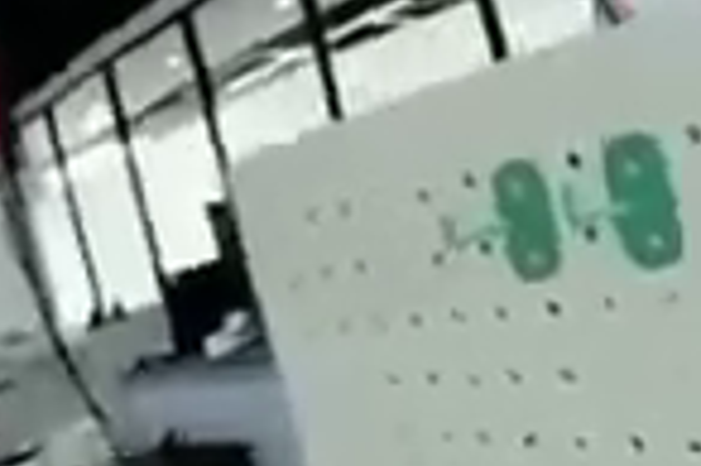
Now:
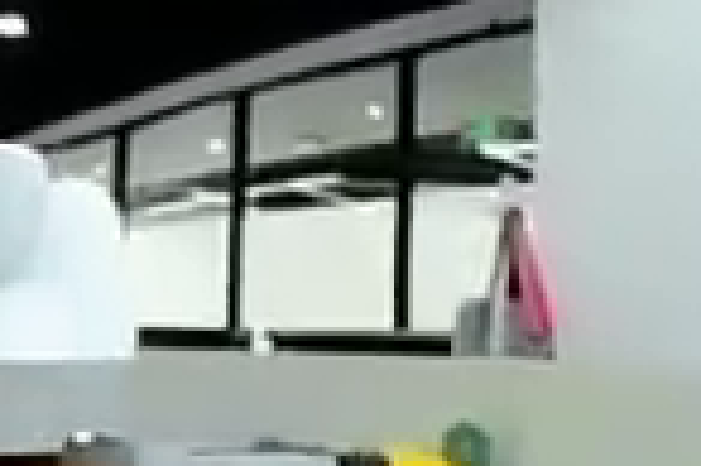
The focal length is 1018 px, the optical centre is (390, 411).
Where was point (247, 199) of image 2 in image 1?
[328, 45]
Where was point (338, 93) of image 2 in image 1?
out of view
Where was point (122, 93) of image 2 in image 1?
out of view
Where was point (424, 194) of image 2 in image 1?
out of view
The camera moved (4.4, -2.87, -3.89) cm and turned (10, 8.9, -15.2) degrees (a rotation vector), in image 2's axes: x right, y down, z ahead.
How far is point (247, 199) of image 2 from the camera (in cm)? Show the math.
In image 1: (328, 45)
Lens distortion: too large to triangulate
Estimated depth ~ 477.4 cm
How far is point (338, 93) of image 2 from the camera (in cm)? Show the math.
In image 1: out of view, so can't triangulate
Estimated depth ~ 440.7 cm
